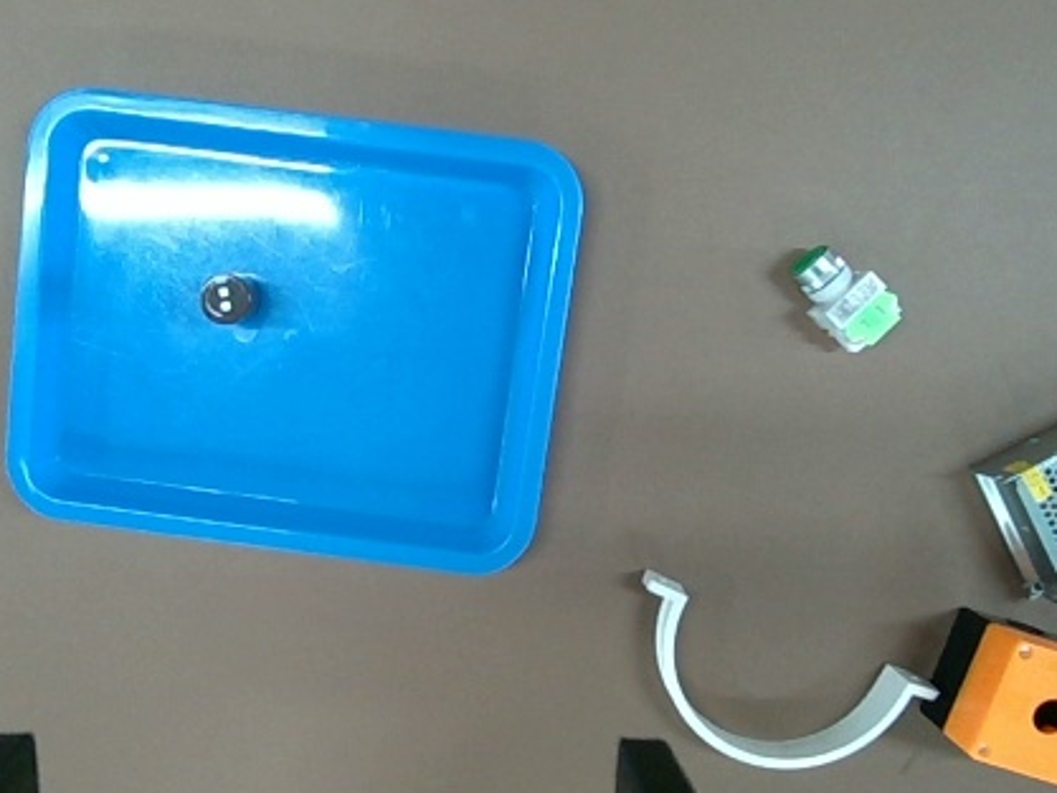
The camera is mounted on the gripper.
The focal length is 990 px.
- Am I right that the blue tray is wider than 500 millimeters? Reply YES or NO.
- NO.
- what is distance of the blue tray to the camera
- Approximately 625 millimeters.
